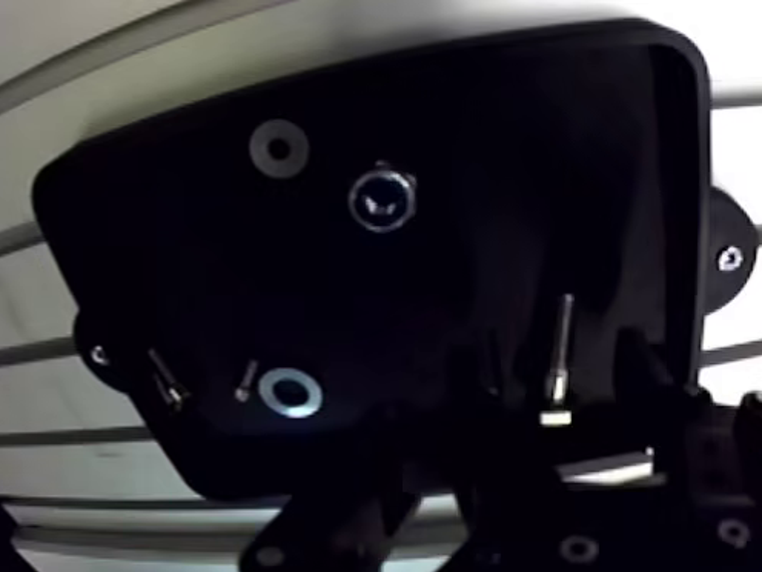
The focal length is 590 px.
How far away does the nut at pixel (381, 199) sit from the point where this was shot?
Options: 16 centimetres | 9 centimetres
16 centimetres
Quick one: depth of the black tray at pixel (467, 171)?
Options: 33 centimetres | 16 centimetres
16 centimetres
Ranking the silver washer at pixel (291, 391) and the black washer at pixel (277, 149) by distance from the camera, which comes out farther?
Options: the black washer | the silver washer
the silver washer
Does the nut at pixel (381, 199) have a width larger than 3 centimetres?
Options: Yes | No
No
